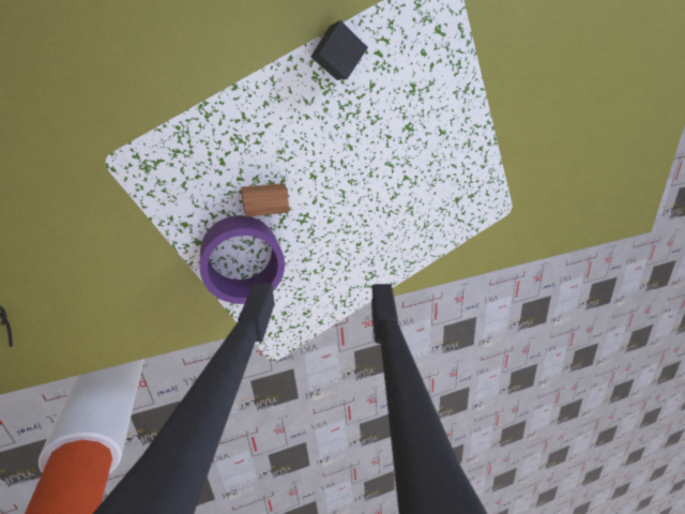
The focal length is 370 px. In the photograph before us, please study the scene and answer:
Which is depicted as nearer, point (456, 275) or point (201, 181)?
point (201, 181)

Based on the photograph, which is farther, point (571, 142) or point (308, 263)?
point (571, 142)

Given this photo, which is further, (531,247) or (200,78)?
(531,247)

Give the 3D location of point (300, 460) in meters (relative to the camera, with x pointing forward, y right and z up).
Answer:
(1.524, -0.174, -0.841)

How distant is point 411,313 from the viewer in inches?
55.17

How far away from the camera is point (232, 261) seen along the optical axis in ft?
1.491

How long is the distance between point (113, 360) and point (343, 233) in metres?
0.325

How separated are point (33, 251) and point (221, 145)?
0.221m

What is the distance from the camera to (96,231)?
39.4 centimetres

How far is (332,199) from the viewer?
0.464 meters

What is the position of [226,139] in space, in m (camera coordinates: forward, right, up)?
(0.399, -0.125, 0.126)

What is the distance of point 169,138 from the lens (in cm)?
38.1

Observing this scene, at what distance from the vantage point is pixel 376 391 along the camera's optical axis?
1.506 meters

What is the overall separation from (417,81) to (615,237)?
1.621 ft

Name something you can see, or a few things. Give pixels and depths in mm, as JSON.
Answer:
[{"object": "block", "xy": [264, 199], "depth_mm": 409}]

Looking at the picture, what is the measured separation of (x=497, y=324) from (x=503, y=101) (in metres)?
1.285

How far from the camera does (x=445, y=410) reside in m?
1.703

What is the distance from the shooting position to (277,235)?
1.508 feet
